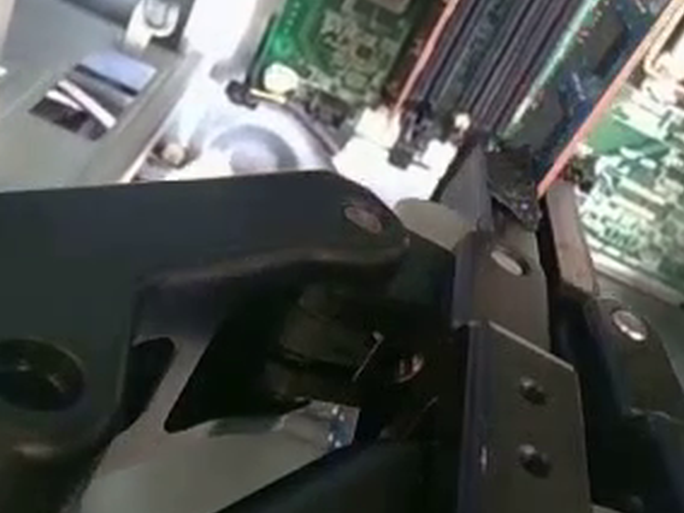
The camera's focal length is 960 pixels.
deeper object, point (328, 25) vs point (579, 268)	Point (328, 25)
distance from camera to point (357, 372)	11.2 centimeters
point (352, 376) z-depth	11.2 centimeters
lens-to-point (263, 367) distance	10.8 centimeters
